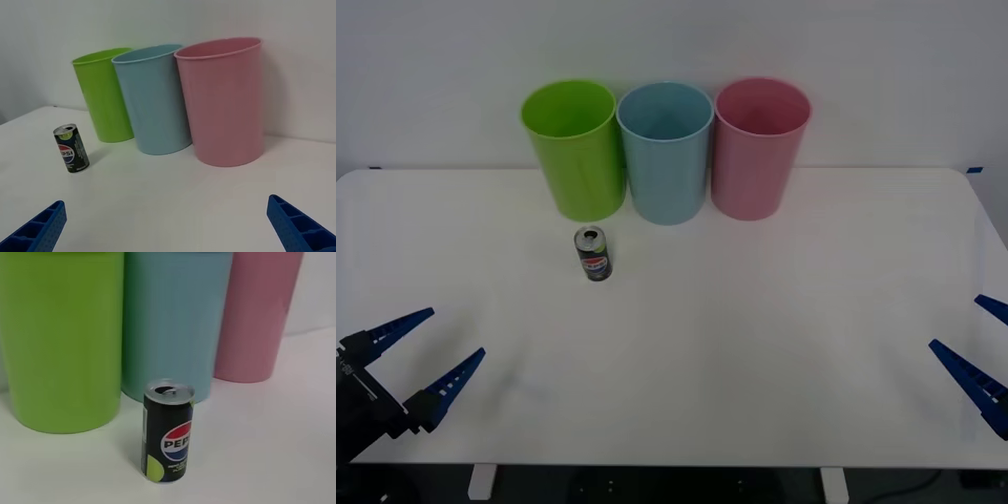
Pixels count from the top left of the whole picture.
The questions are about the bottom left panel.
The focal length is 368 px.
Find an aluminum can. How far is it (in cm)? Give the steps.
Pixel: (166, 431)
Edges: (166, 483), (168, 385)
Span in the image = sqrt((168 - 166)^2 + (483 - 385)^2) = 98 px
Actual span: about 10.8 cm
Depth = focal length * actual span / span in the image = 368 * 10.8 / 98 = 40.6 cm
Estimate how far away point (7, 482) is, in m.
0.39
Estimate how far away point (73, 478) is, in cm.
40.6
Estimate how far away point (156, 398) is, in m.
0.36
